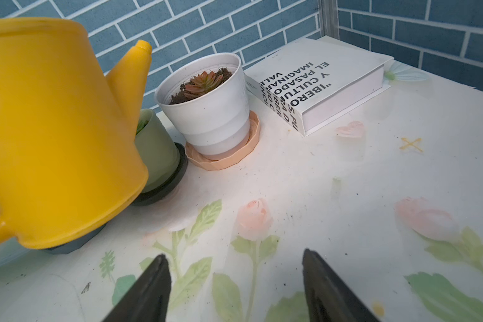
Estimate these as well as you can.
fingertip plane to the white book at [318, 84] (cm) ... 27.5
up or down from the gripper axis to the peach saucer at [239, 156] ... down
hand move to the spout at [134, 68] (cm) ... left: 9.2 / up: 5.5 / forward: 14.3
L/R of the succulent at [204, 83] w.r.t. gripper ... left
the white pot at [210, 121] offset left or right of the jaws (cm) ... left: 3.0
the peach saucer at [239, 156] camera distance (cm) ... 33.0
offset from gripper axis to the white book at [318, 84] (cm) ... right: 13.6 / up: 1.1
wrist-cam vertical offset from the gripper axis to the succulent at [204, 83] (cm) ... up: 1.8
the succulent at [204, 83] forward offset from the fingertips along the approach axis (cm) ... 25.3
